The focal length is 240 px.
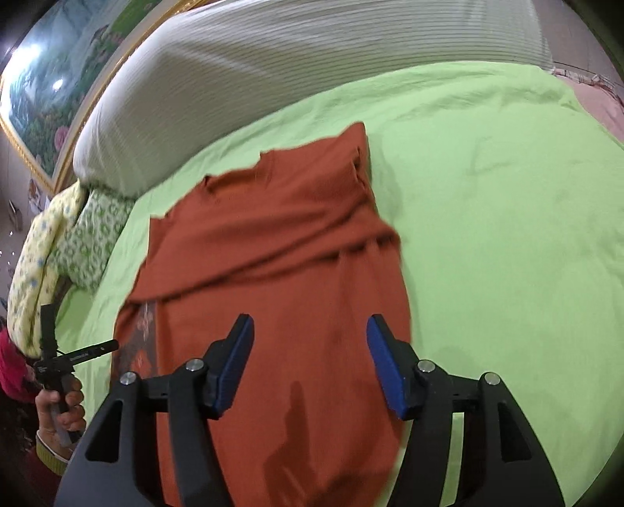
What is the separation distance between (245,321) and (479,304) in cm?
15.3

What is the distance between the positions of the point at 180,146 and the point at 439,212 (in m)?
0.535

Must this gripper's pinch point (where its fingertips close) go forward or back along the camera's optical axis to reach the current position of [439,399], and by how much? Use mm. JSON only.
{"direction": "back", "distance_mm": 71}

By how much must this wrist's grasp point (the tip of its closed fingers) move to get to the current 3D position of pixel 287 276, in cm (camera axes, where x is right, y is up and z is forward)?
(-2.1, 2.4, 8.5)

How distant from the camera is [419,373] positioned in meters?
0.071

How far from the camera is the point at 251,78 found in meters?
0.331

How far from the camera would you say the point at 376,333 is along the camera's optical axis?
0.332ft

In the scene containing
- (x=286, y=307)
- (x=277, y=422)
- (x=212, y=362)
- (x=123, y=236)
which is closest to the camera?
(x=212, y=362)

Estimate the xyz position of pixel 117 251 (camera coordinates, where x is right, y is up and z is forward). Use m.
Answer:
(-0.535, 0.030, 0.515)

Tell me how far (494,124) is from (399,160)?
14.7 cm

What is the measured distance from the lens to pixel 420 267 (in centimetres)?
17.3

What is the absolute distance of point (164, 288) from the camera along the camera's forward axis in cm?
27.5

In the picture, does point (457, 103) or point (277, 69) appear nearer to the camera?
point (457, 103)

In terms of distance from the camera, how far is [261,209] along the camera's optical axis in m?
0.278

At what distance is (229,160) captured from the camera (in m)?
0.404

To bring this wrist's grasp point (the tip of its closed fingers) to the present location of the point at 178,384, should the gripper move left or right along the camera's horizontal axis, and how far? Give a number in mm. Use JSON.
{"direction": "left", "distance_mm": 45}

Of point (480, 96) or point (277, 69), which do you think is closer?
point (480, 96)

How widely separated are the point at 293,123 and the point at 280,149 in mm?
77

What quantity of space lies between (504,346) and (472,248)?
0.081m

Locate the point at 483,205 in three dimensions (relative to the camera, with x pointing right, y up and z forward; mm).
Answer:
(156, 50, 169)

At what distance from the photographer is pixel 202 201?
0.363 meters

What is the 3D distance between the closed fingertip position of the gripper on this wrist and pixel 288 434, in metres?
0.087

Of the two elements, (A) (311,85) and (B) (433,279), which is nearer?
(B) (433,279)

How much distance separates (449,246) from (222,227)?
0.254 metres

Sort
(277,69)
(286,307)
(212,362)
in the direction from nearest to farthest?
1. (212,362)
2. (286,307)
3. (277,69)

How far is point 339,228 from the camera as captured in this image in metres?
0.212

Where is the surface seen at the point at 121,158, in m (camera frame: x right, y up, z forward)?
(-0.505, 0.279, 0.456)
